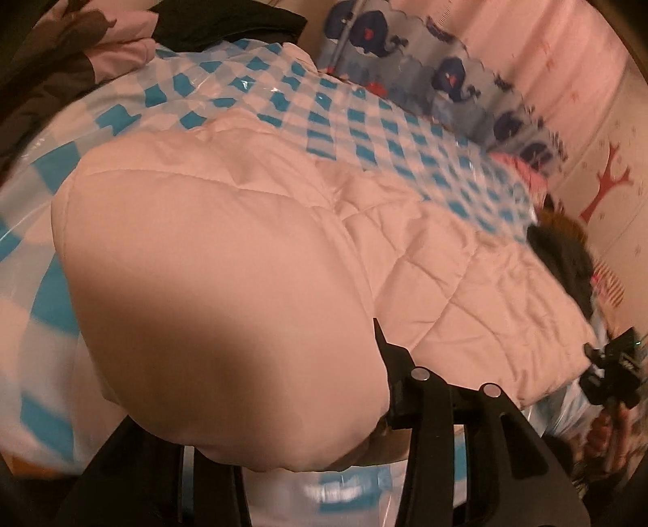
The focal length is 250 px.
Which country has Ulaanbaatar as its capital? Mongolia
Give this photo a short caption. Gripper at a puffy, pale pink quilted item
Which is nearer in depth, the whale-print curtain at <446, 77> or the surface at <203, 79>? surface at <203, 79>
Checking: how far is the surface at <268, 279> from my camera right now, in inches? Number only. 2.5
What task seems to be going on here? Folding or handling a quilted item
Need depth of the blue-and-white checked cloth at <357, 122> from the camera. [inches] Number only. 24.3
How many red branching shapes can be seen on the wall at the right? There is one red branching shape on the wall.
